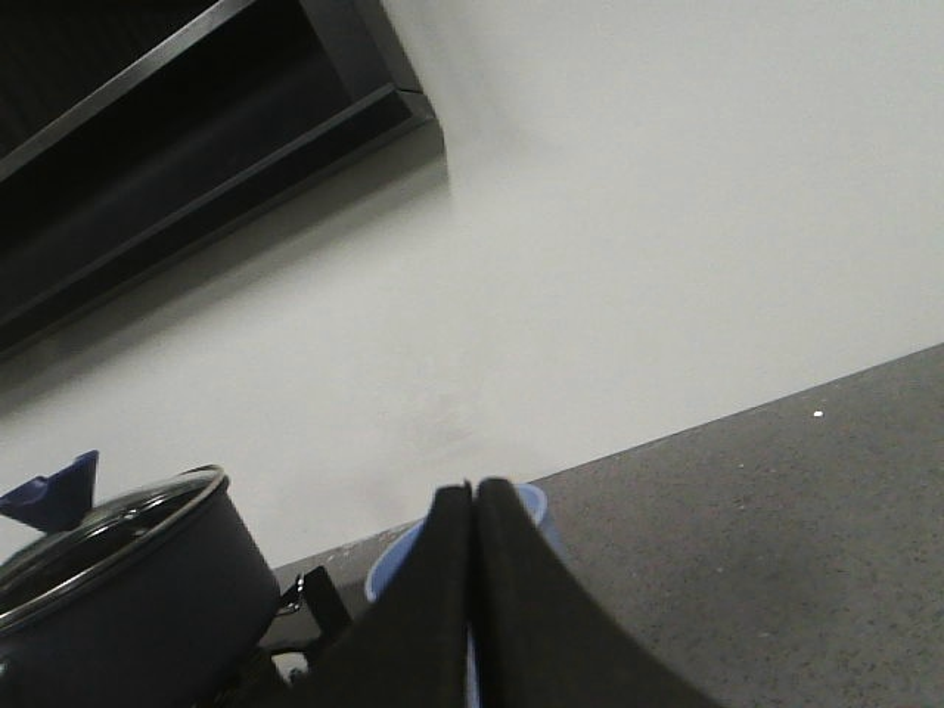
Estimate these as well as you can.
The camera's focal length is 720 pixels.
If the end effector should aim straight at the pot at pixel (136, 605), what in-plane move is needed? left by 0.167 m / down by 0.179 m
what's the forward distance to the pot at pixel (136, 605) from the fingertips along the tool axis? 0.195 m
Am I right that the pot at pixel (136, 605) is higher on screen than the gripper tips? no
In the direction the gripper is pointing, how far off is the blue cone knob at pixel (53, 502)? 0.252 m
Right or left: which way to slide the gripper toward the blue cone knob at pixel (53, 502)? left
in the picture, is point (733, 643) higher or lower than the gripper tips lower
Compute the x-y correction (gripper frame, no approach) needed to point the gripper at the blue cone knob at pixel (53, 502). left by 0.233 m / down by 0.157 m
